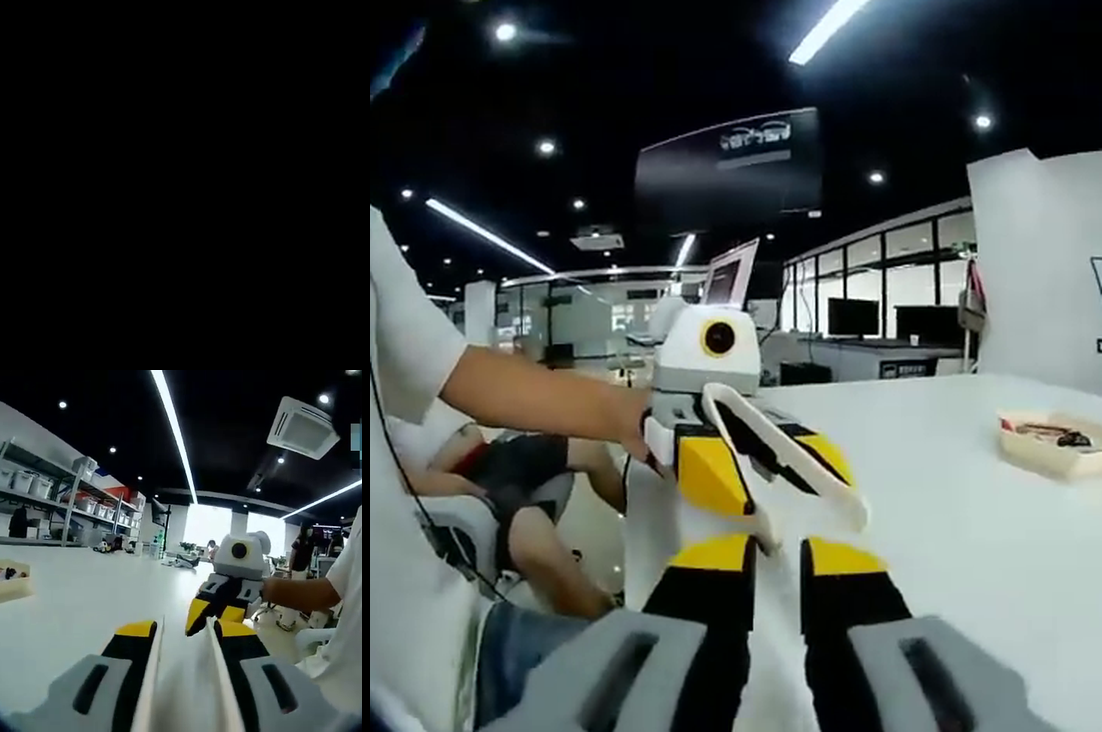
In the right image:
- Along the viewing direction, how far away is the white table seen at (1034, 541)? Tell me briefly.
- About 13.4 centimetres from the camera.
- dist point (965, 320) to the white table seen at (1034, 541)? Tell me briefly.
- Best guess: 248.8 centimetres.
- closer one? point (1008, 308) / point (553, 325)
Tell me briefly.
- That's point (1008, 308).
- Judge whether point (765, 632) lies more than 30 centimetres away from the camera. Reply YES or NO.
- NO
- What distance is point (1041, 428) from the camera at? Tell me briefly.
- Point (1041, 428) sits about 29.5 centimetres away.
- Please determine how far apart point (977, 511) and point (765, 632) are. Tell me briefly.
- 19.4 centimetres or so.
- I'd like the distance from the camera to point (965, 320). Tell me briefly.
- I'd estimate 204.2 centimetres.
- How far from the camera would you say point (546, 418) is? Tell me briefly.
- Depth: 28.7 centimetres.
